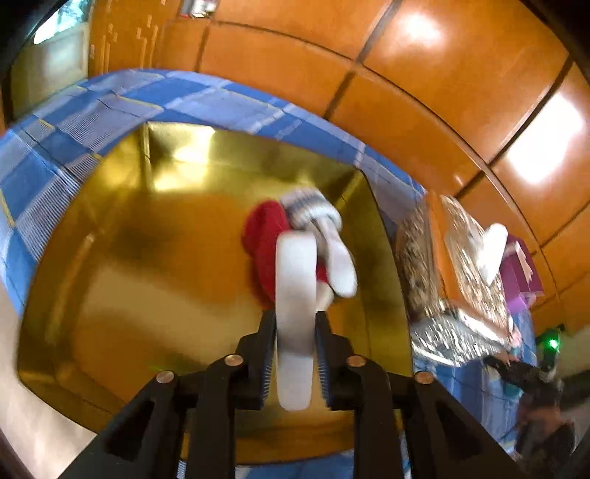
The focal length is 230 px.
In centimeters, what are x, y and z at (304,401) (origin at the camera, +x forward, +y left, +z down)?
(11.1, -0.6, 8.3)

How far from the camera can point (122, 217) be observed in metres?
0.171

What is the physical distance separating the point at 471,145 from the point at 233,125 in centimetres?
49.7

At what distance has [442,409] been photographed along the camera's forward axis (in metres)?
0.046

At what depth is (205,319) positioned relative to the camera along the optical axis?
6.33 inches

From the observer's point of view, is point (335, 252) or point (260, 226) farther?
point (260, 226)

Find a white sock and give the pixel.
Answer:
(295, 313)

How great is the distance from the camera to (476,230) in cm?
14.0

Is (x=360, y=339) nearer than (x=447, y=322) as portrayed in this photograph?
No

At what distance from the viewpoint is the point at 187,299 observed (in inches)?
6.40

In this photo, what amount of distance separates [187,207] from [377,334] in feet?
0.702

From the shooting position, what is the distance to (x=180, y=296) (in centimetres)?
16.2

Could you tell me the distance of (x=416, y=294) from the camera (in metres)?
0.165

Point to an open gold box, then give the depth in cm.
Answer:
(148, 295), 15.1 cm

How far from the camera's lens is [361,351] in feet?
0.601

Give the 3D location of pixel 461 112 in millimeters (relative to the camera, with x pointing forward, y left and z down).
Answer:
(302, -356, -305)

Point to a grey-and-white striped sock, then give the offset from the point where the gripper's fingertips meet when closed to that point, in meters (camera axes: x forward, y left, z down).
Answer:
(308, 206), offset (0.067, -0.014, -0.079)

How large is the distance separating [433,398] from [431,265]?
0.454ft

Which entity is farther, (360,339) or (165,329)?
(360,339)

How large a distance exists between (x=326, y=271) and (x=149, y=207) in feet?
0.584
